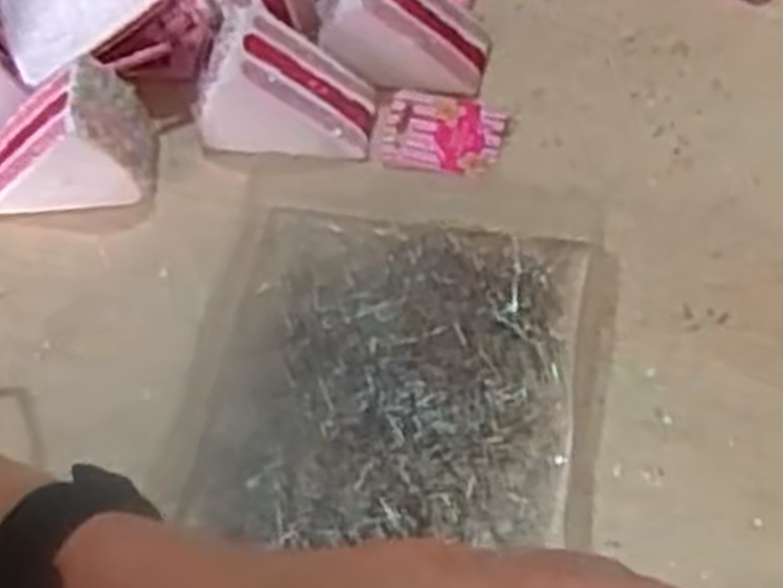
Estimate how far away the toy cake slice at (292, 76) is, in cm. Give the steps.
Endpoints: (197, 95), (376, 95)
Real size ≈ 9.3 cm
Size in the image = 376 - 197 = 179 px
Focal length ≈ 1190 px
Depth = focal length · real size / size in the image = 1190 · 9.3 / 179 = 61.8 cm
